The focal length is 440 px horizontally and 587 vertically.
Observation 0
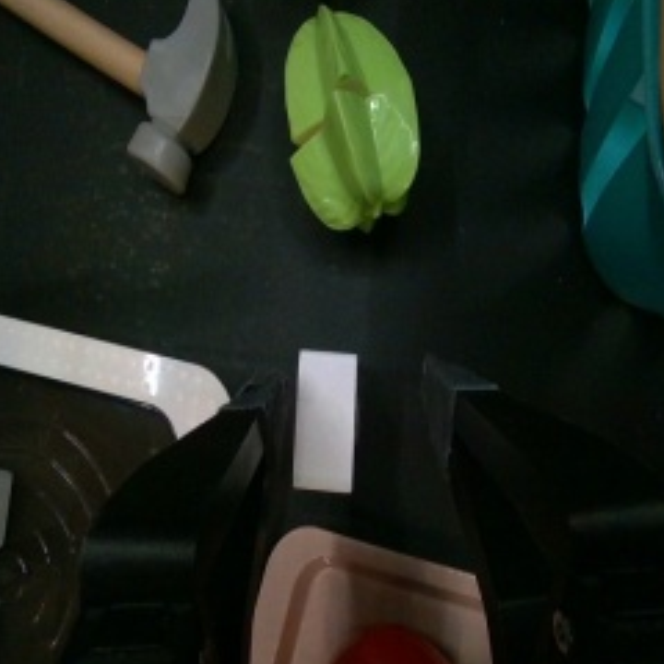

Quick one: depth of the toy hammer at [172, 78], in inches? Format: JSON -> {"answer_in": 6.4}
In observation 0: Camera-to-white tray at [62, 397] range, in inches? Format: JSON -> {"answer_in": 6.9}
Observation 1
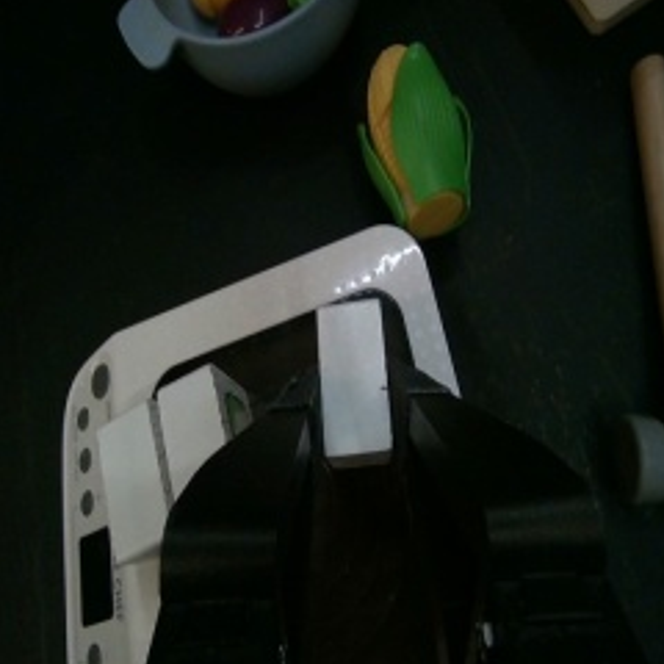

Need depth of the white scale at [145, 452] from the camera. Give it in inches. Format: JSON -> {"answer_in": 5.9}
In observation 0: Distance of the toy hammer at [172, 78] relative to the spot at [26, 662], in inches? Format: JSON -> {"answer_in": 7.0}
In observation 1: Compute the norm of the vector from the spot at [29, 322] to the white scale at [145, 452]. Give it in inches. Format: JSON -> {"answer_in": 5.4}
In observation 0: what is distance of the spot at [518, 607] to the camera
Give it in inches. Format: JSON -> {"answer_in": 3.9}
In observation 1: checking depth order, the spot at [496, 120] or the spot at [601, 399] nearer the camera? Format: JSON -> {"answer": "spot at [601, 399]"}
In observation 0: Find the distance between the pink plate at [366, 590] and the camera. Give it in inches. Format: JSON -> {"answer_in": 6.3}
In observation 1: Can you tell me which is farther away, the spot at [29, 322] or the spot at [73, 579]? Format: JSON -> {"answer": "spot at [29, 322]"}
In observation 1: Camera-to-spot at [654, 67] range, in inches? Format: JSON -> {"answer_in": 7.5}
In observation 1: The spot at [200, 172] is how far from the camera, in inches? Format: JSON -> {"answer_in": 9.4}
